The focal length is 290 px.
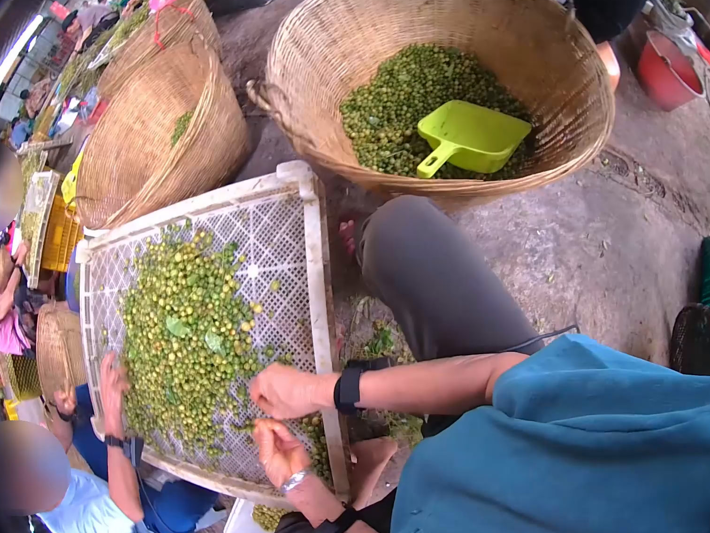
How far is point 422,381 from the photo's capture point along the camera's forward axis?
0.281 meters

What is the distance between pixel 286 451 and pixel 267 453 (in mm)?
41

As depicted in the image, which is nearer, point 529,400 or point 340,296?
point 529,400

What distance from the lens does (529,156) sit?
55.2 centimetres

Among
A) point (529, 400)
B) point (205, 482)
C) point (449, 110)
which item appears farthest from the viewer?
point (449, 110)

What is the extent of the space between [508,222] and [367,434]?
670 millimetres

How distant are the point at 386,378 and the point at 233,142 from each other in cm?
70.8

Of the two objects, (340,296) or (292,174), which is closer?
(292,174)

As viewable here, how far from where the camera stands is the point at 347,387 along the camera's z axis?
0.299 metres

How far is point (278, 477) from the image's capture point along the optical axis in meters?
0.305

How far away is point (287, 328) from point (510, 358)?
0.335 m

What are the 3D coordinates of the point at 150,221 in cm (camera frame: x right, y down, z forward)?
(-45.7, -9.8, 52.0)

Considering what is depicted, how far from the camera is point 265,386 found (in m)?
0.331

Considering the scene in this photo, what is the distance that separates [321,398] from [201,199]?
416mm

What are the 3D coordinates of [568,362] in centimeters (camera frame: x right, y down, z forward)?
(17.0, 7.7, 17.5)

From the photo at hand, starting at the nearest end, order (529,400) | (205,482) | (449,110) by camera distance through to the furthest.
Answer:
(529,400), (205,482), (449,110)

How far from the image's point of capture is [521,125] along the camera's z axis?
0.560 metres

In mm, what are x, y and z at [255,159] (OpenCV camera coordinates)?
(-331, -353, 875)

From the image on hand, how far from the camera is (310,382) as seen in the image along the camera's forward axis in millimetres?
323

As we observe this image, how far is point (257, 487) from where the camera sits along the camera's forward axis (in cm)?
41.1

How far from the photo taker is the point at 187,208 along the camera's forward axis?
0.494 meters

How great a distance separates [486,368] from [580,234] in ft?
2.107
